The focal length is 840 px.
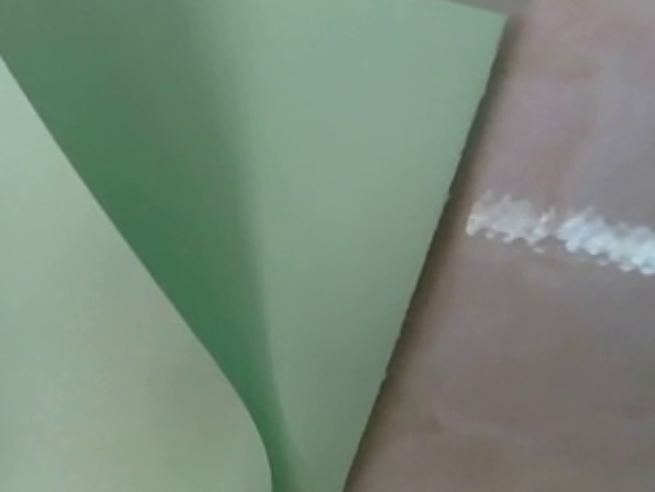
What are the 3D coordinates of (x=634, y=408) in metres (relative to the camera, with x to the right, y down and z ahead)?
(0.026, 0.014, 0.072)

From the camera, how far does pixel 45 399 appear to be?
0.309 feet

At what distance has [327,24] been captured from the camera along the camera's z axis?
0.270 feet

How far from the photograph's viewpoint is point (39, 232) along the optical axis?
9.2 centimetres

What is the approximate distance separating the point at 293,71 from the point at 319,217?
14mm

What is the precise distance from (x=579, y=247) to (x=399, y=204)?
0.63 inches

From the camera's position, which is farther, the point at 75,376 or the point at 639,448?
the point at 75,376

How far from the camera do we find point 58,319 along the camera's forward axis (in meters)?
0.09

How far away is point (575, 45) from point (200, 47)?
3.6 cm

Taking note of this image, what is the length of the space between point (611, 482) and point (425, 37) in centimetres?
4.3

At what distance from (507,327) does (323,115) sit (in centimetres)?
2.6

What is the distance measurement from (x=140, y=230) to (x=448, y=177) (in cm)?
3.3

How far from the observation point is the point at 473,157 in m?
0.08

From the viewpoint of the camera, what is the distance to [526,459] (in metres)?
0.08

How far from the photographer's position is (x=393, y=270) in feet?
0.26

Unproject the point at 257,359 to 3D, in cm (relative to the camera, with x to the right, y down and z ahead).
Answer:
(-0.7, 1.2, 8.5)

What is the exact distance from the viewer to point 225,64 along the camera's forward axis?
0.282 feet

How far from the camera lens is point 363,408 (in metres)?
0.08

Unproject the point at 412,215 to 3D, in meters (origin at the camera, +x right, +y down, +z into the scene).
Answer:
(0.008, -0.003, 0.079)
